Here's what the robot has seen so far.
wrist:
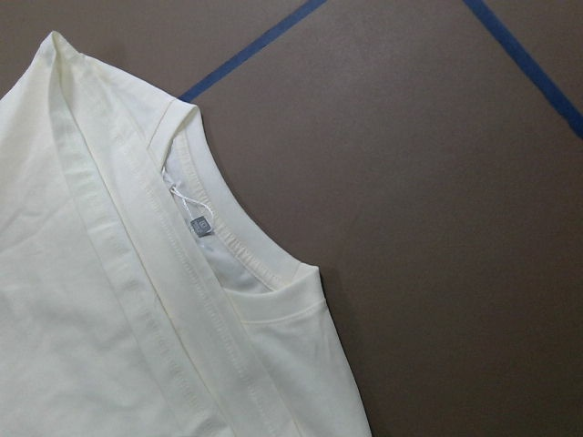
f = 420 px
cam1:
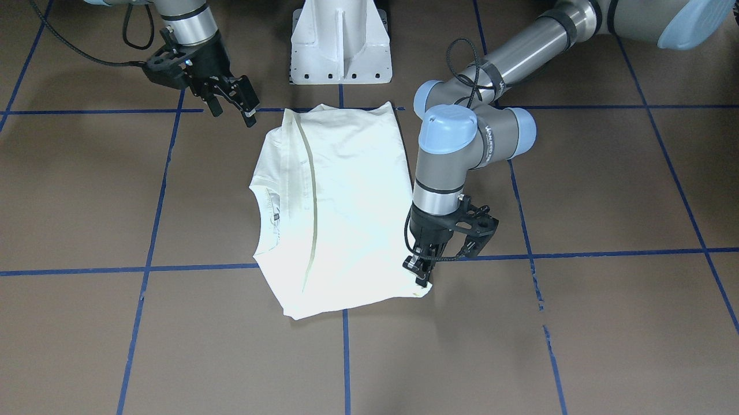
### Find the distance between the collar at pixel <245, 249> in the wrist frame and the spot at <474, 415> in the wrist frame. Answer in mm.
Around 184 mm.

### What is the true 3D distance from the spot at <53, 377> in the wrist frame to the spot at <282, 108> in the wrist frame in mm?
Around 280 mm.

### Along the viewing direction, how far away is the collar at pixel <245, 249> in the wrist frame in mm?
Around 314 mm.

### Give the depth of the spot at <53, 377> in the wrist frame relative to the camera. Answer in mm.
Around 335 mm.

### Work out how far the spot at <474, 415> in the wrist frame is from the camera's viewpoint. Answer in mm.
Around 255 mm.

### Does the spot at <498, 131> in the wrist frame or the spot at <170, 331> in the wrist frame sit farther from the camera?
The spot at <170, 331> in the wrist frame.

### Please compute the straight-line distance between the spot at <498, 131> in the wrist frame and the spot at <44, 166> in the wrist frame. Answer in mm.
Around 374 mm.

